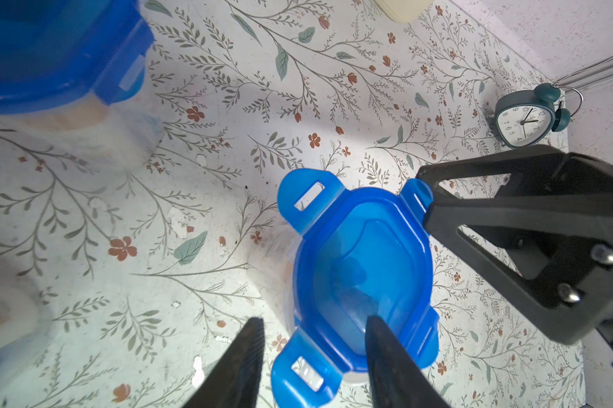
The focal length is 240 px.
Looking at the image, how far left or right of the fingertips is the blue tabbed lid at (361, 272)?
=> 0.020 m to the right
From the tips of the fingers, how far forward along the approach axis is the blue tabbed lid at (361, 272)?
=> 0.027 m
How much do I need to move up or down, in my own frame, to center the gripper on the blue tabbed lid at (361, 272)?
=> 0.003 m up
